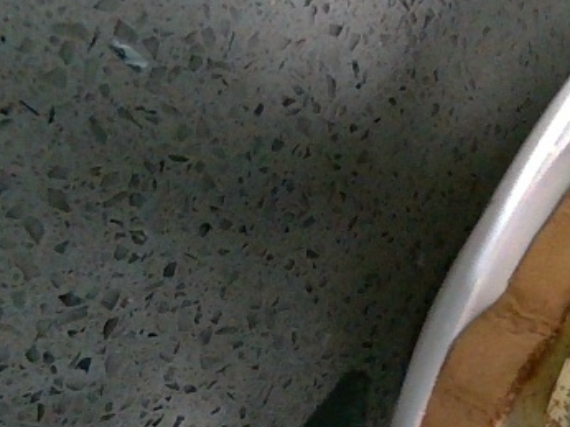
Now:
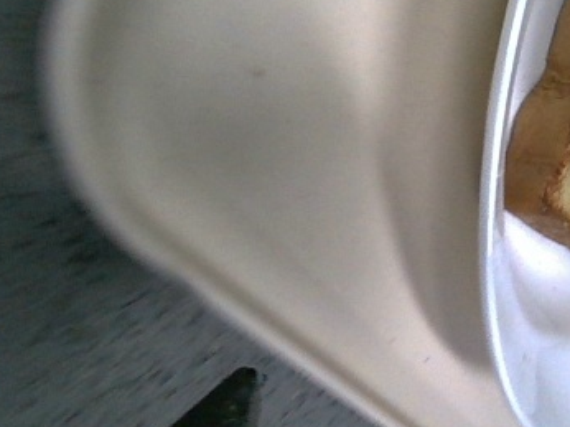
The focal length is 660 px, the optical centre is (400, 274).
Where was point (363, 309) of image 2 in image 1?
out of view
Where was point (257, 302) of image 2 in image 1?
out of view
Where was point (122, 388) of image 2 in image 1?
out of view
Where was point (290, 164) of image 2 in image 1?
out of view
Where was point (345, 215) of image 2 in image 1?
out of view
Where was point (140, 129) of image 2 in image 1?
out of view
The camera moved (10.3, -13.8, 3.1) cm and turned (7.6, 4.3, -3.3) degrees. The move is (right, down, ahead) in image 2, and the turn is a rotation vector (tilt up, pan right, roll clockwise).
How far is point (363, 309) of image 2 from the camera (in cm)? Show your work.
Match in image 1: out of view, so can't triangulate
Estimated depth ≈ 16.0 cm
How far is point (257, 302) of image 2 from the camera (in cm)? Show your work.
Match in image 1: out of view, so can't triangulate
Estimated depth ≈ 13.3 cm
